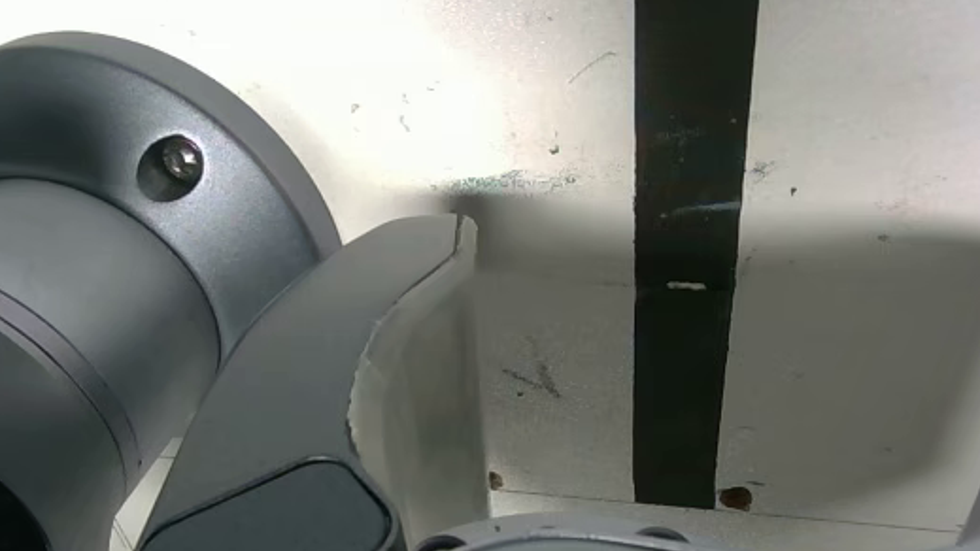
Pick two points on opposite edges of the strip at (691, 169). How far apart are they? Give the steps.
Real size ≈ 2.0 cm
Edges: (634, 164), (742, 174)
Size in the image = √((742 − 634)² + (174 − 164)²) = 108 px
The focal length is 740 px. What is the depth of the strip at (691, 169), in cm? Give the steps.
Distance from the camera = focal length × real size ÷ size in the image = 740 × 2.0 ÷ 108 = 13.7 cm
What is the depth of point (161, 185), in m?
0.144
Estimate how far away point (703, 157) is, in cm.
13.7
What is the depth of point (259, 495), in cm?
7.4
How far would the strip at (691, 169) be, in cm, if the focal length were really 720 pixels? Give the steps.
Distance from the camera = focal length × real size ÷ size in the image = 720 × 2.0 ÷ 108 = 13.3 cm
